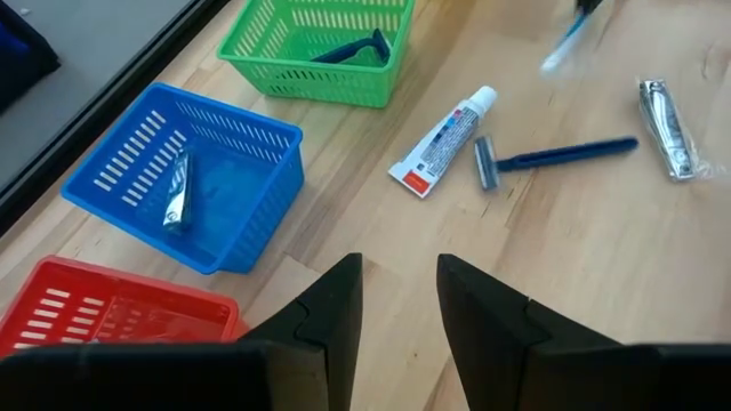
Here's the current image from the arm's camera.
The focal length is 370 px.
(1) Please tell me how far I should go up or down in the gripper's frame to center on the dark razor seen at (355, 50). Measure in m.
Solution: It's 0.077 meters up in the gripper's frame.
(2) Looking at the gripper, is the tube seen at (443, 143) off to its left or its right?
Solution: Right, I think.
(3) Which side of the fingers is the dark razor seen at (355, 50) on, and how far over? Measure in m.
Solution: 0.023 meters to the left, approximately.
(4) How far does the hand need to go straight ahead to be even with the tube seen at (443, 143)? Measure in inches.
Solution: It's 7.2 inches.
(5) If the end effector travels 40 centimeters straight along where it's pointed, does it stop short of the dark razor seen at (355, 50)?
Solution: no
